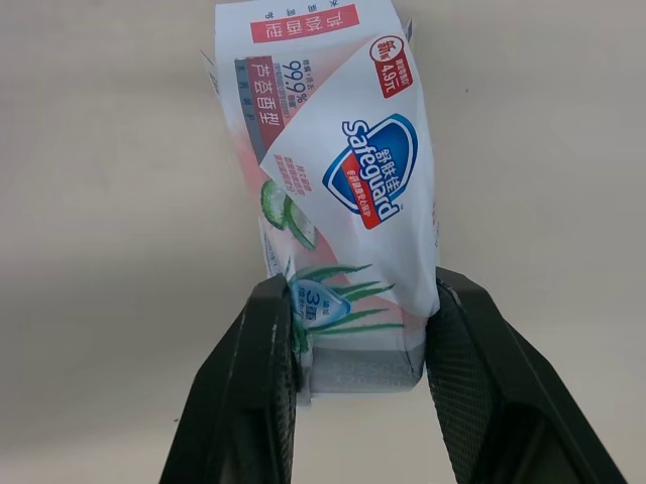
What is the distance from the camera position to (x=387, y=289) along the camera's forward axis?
7.9 cm

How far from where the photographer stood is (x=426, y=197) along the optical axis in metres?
0.083

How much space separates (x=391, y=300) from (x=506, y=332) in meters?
0.022

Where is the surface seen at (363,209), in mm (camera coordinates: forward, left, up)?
(81, -8, 7)

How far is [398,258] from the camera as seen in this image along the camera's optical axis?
0.080 m

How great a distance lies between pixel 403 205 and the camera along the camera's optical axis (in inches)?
3.19

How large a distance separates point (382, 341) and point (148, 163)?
112mm

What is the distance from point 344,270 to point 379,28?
6.6 centimetres

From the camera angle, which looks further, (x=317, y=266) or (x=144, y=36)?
(x=144, y=36)

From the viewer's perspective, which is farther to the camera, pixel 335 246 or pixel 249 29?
pixel 249 29

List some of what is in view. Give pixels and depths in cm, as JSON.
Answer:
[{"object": "soap pack", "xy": [338, 171], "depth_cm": 8.3}]

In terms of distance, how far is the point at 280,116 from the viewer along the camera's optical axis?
0.301 feet

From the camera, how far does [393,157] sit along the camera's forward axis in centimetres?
8.3

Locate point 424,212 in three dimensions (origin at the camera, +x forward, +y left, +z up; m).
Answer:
(0.082, -0.020, 0.006)

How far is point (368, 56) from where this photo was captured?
0.096 meters

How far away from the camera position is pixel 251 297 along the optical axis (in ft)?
0.247

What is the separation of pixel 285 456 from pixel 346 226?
4.4 cm

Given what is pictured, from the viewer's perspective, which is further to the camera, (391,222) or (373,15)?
(373,15)
